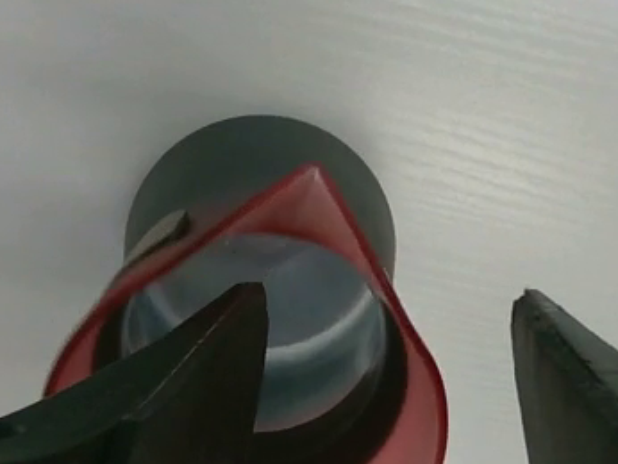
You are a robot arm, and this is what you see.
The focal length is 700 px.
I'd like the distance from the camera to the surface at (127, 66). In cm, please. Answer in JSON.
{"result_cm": 23.0}
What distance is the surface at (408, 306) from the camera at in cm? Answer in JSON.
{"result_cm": 25.7}
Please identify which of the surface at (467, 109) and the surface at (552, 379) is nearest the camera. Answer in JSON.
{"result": "surface at (552, 379)"}
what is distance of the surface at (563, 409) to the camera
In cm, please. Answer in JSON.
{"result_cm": 10.1}
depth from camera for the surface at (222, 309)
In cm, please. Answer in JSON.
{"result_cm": 13.0}
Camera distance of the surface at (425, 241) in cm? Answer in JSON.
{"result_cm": 25.0}
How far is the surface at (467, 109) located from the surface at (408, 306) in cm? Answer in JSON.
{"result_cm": 7.5}
